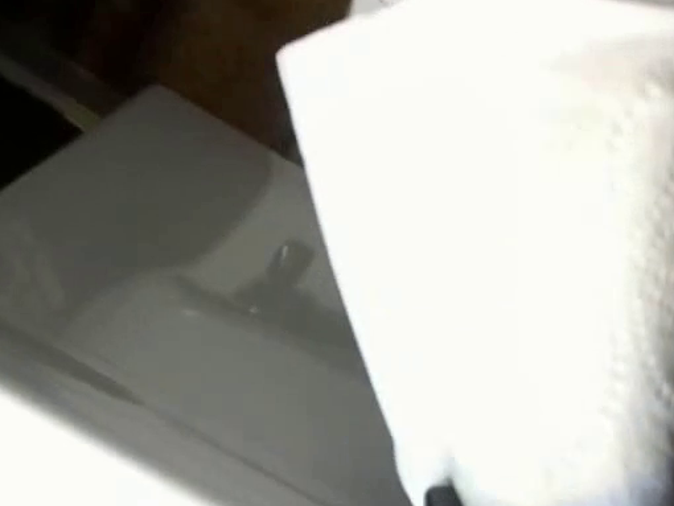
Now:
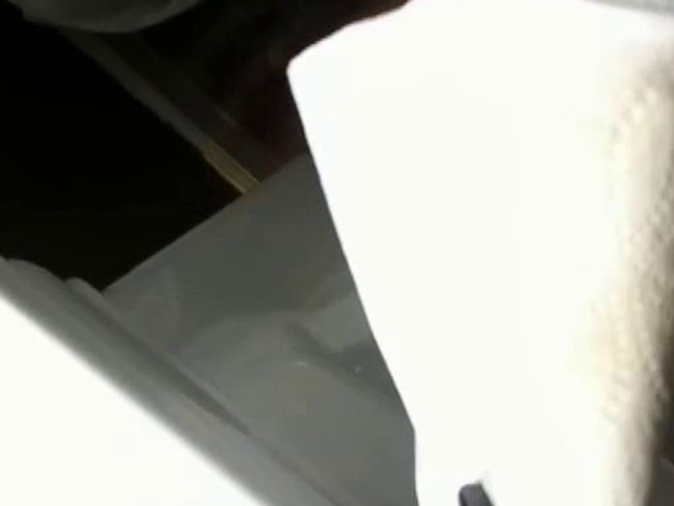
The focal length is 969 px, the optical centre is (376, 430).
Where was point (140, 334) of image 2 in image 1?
out of view
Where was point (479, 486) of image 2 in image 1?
moved
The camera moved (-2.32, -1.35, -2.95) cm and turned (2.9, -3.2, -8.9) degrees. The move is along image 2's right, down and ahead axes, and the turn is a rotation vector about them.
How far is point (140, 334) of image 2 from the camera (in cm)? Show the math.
Match in image 1: out of view, so can't triangulate
Estimated depth: about 36.3 cm
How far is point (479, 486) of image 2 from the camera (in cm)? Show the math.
Match in image 1: it moved, so can't triangulate
Estimated depth: about 16.6 cm
